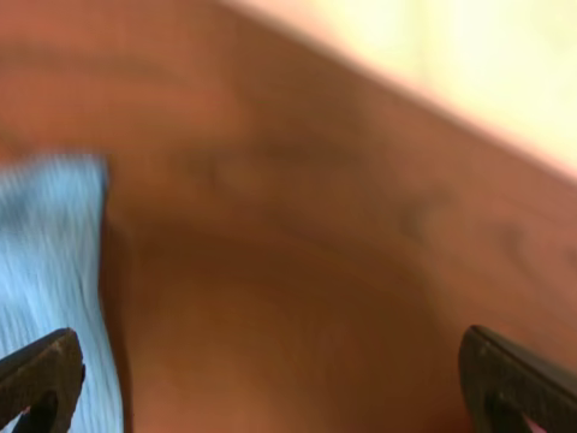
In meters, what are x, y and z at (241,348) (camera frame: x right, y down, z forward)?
(-0.022, 0.060, 0.178)

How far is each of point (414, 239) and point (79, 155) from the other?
0.187m

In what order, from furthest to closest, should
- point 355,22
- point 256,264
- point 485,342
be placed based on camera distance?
1. point 355,22
2. point 256,264
3. point 485,342

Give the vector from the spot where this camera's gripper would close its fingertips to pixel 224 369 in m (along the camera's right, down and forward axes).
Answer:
(-0.023, 0.034, 0.078)

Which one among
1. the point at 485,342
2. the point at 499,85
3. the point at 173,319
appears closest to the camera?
the point at 485,342

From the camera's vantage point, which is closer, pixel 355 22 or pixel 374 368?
pixel 374 368

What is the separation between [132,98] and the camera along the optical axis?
6.92 inches

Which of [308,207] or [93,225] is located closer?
[93,225]

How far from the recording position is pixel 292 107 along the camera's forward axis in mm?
217

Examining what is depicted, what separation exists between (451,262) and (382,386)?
0.090 meters

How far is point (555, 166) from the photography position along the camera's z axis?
32.5cm

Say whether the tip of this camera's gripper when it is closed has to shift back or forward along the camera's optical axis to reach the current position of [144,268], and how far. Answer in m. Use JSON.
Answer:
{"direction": "forward", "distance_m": 0.070}

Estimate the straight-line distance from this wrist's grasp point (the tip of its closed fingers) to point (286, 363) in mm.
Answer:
99

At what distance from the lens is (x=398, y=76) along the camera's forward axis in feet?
0.869

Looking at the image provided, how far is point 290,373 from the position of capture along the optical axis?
0.187 meters

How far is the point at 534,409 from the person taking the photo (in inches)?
2.86

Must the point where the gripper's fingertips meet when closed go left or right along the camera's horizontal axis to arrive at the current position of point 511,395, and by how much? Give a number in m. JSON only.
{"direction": "right", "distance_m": 0.050}

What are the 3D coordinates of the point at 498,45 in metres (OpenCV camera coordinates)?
(0.135, -0.111, 0.258)

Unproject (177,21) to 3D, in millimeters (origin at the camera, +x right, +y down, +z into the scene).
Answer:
(-57, -99, 194)

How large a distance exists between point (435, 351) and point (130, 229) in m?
0.182

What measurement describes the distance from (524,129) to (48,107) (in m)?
0.326

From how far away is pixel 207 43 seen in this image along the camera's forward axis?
0.654 ft

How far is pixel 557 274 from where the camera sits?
29.8 centimetres

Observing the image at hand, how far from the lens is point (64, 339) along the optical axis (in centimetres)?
8.5

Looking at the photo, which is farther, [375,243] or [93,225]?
[375,243]

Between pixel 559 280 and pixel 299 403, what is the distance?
0.228 m

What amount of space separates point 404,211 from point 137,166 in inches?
6.12
